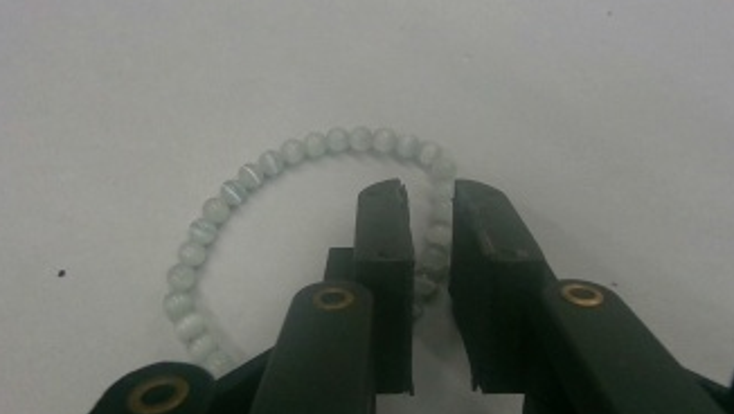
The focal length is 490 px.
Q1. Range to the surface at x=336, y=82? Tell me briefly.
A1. 133 mm or so.

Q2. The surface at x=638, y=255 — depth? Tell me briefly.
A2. The camera is 106 mm from the surface at x=638, y=255.

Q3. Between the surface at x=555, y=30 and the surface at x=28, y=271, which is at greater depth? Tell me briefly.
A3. The surface at x=555, y=30, by depth.

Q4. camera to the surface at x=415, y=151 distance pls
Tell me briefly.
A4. The depth is 118 mm.

